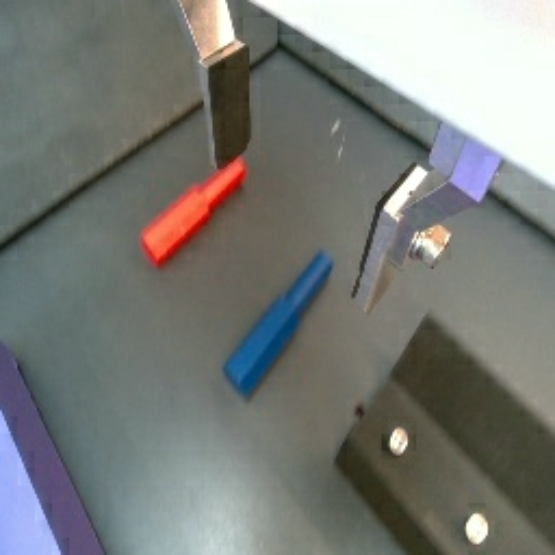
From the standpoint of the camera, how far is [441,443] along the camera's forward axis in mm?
207

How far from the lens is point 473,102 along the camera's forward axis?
6.3 centimetres

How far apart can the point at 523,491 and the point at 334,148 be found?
0.248 m

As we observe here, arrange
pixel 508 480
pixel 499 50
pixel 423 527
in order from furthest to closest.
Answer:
pixel 508 480 > pixel 423 527 > pixel 499 50

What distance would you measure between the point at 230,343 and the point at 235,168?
0.396 ft

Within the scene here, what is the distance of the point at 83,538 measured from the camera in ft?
0.560

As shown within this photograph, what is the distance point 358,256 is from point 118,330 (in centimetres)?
18.9

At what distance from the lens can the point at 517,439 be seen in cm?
18.9

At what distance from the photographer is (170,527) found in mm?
194

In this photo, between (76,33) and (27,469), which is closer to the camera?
(27,469)

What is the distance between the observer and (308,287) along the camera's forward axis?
0.803ft

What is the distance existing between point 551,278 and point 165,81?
365mm

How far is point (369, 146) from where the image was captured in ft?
1.096

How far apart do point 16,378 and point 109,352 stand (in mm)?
55

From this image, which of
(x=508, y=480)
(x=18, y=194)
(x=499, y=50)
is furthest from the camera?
(x=18, y=194)

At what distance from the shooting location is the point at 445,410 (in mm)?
208

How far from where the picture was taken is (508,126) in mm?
61

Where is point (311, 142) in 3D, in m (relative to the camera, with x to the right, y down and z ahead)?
(0.040, -0.103, 0.337)

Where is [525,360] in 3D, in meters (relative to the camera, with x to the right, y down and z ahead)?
(0.180, 0.043, 0.238)

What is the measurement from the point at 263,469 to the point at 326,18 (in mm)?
186

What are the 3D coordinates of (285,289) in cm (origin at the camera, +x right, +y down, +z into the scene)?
(1.1, 0.5, 26.3)

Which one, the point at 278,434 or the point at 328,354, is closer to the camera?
the point at 278,434

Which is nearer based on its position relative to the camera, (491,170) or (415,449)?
(491,170)
